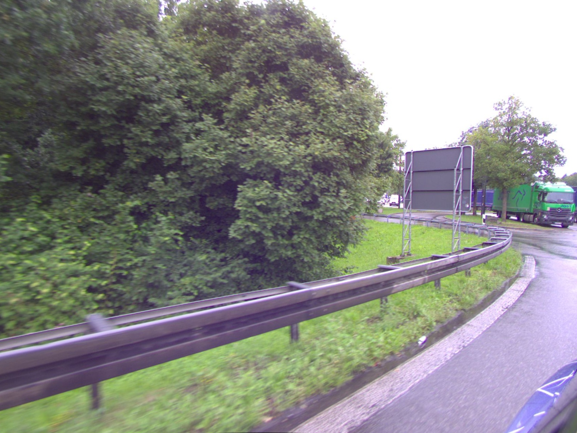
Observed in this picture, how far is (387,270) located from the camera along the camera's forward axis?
11.5 metres

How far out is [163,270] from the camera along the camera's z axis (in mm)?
6727

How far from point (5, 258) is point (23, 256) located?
25.5 inches

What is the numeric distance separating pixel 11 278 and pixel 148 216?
2999 mm

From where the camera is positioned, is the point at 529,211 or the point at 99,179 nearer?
the point at 99,179

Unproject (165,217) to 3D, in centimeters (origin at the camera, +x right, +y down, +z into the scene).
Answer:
(-232, 1, 656)

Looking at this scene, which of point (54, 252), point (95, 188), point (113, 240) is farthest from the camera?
point (95, 188)

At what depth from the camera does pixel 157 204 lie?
746 cm

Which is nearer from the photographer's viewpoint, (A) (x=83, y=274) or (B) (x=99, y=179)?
(A) (x=83, y=274)

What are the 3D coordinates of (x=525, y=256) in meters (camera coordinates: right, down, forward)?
(7.89, 1.27, 12.63)

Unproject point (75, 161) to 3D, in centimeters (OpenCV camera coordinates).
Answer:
(-445, -110, 714)

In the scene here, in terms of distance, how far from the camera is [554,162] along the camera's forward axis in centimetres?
3330

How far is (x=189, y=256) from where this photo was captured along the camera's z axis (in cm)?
702

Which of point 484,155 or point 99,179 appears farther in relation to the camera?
point 484,155

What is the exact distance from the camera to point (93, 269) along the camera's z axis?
575cm

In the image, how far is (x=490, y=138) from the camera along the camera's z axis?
105ft

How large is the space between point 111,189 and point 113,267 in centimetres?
214

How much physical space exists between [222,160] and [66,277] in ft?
11.3

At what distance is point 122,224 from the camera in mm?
7388

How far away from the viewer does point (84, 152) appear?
7378mm

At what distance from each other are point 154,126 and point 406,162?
10381 millimetres

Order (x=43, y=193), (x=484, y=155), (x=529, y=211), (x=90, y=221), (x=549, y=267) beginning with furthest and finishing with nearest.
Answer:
(x=529, y=211) → (x=484, y=155) → (x=549, y=267) → (x=43, y=193) → (x=90, y=221)

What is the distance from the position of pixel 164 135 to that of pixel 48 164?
9.04 feet
